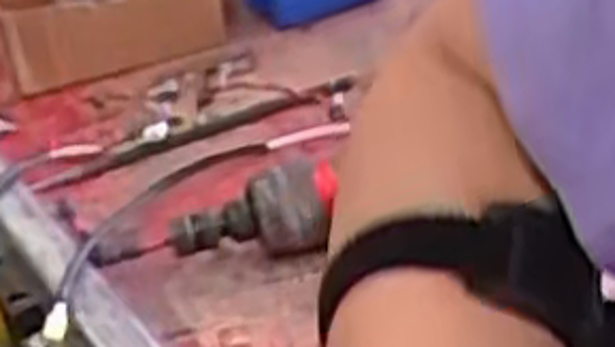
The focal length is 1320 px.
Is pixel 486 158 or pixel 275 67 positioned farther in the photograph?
pixel 275 67

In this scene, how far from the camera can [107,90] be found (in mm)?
789

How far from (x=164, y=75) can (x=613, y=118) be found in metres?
0.519

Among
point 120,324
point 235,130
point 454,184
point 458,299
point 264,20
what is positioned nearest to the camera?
point 458,299

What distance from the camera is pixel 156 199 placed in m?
0.679

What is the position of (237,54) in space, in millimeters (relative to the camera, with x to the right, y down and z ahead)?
(-43, -73, 806)

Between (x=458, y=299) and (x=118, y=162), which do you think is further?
(x=118, y=162)

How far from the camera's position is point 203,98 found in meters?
0.767

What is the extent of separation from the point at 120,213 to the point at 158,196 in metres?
0.021

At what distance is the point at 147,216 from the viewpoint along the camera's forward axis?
66.8 centimetres

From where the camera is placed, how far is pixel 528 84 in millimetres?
340

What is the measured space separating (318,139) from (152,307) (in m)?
0.141

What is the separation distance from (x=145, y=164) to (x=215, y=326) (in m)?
0.146

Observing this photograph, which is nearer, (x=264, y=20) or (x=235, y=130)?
(x=235, y=130)

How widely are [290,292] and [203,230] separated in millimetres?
51

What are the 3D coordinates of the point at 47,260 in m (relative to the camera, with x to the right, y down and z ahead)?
(-0.129, 0.043, 0.657)

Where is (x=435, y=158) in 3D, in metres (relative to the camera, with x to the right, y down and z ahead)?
(0.041, -0.005, 0.421)

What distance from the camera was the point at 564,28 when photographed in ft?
1.043

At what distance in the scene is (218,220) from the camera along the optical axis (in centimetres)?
62.3

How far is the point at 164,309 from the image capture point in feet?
2.025

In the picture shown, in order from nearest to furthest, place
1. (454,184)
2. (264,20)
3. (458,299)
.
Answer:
(458,299) → (454,184) → (264,20)

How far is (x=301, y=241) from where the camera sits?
2.031 ft

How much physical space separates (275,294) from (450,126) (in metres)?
0.213
